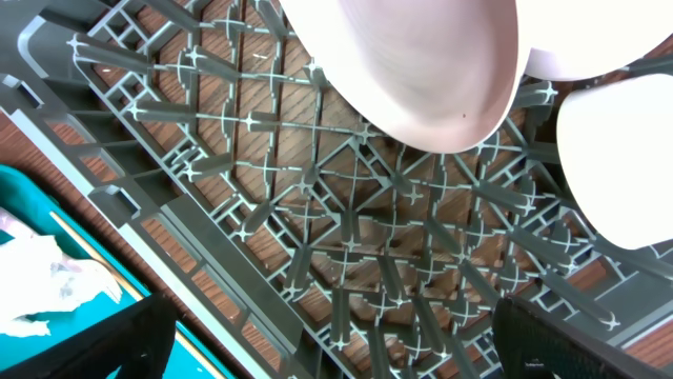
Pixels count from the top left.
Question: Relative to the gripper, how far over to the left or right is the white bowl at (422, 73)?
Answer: It comes to 5.0cm to the right.

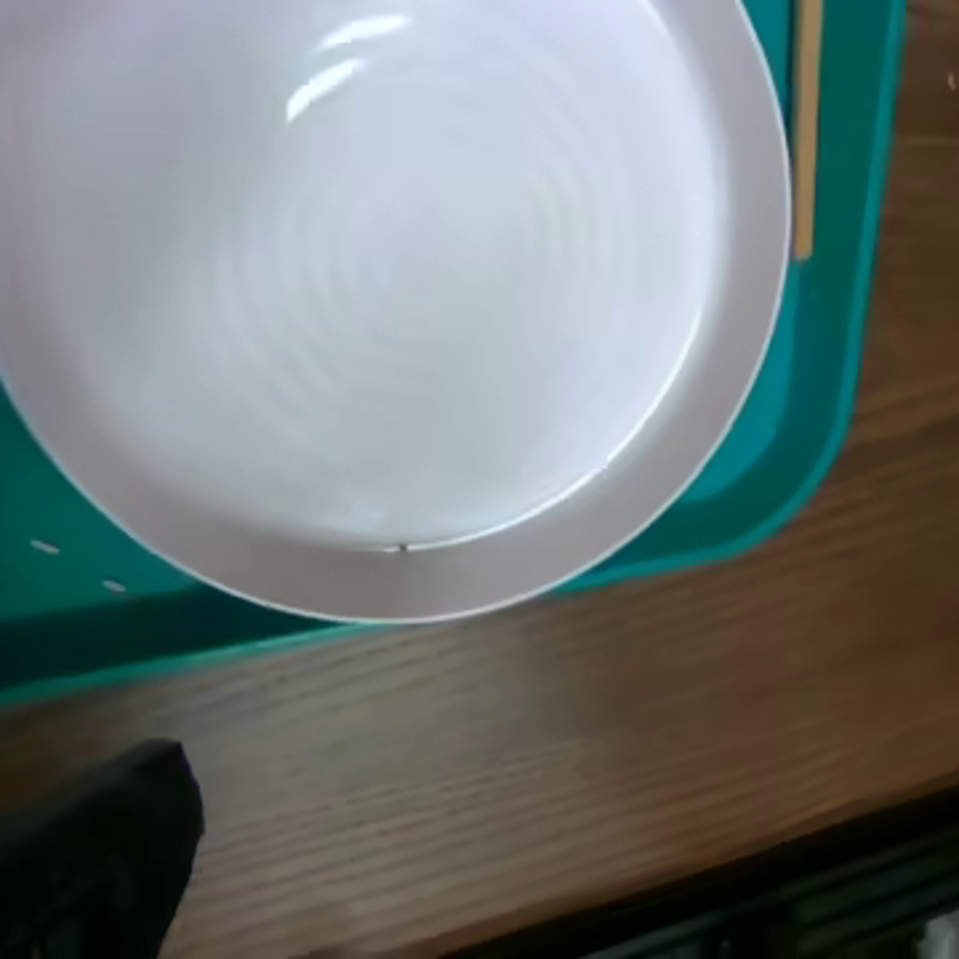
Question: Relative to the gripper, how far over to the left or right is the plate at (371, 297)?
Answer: It comes to 5.8cm to the left.

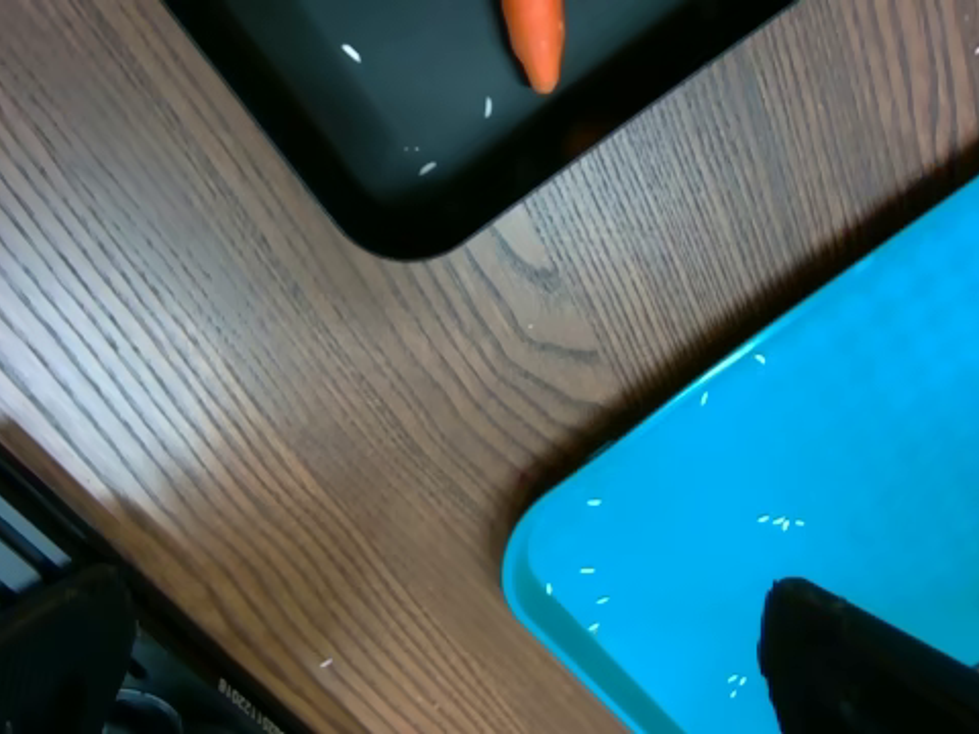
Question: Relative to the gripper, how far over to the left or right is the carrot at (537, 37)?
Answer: It comes to 2.6cm to the right.

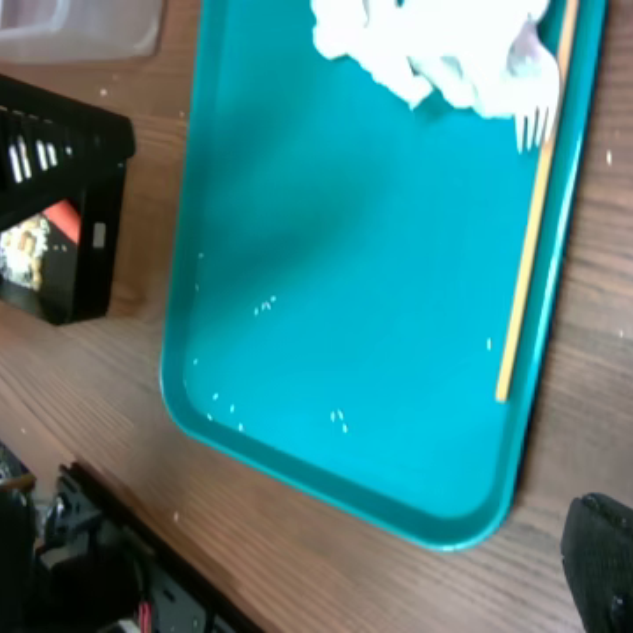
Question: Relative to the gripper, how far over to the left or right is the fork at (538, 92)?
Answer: It comes to 12.1cm to the right.

